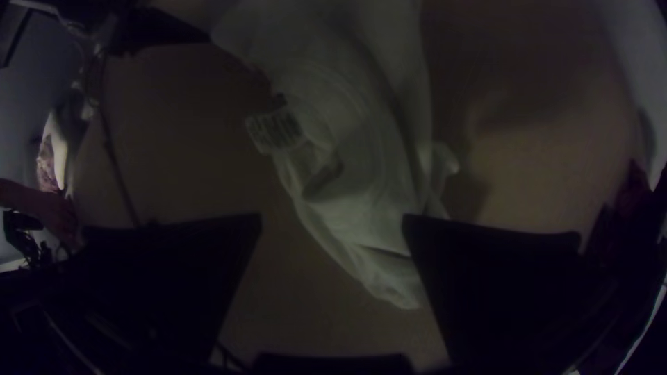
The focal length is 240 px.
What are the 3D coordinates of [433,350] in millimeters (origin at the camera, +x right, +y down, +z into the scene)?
(110, 212, 184)

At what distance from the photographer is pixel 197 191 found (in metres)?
0.211

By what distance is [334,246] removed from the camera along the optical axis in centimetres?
18.1

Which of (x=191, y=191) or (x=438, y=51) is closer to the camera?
(x=438, y=51)

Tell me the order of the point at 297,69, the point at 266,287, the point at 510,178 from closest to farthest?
the point at 297,69 < the point at 510,178 < the point at 266,287

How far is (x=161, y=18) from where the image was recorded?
14.1 cm

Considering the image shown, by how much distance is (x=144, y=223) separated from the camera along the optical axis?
0.224 metres

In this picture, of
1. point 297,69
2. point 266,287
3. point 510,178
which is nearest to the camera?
point 297,69

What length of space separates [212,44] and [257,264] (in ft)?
0.755

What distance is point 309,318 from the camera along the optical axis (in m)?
0.199

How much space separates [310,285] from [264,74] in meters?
0.198

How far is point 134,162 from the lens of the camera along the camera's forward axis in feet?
0.739

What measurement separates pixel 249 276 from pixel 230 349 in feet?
0.464

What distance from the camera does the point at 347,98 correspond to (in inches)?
5.51

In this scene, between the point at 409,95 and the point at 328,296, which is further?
the point at 328,296

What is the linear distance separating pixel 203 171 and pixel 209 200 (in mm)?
28

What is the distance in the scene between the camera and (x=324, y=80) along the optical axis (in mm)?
144

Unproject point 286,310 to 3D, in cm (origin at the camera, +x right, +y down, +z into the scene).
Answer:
(-4.8, 15.1, 20.2)

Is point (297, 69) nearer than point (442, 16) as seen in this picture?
Yes

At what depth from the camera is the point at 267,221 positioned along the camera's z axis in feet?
0.663

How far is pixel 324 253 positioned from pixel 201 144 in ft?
0.515

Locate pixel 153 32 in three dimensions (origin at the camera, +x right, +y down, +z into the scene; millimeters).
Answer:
(-153, -107, 137)

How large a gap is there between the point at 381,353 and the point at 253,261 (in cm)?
17.1
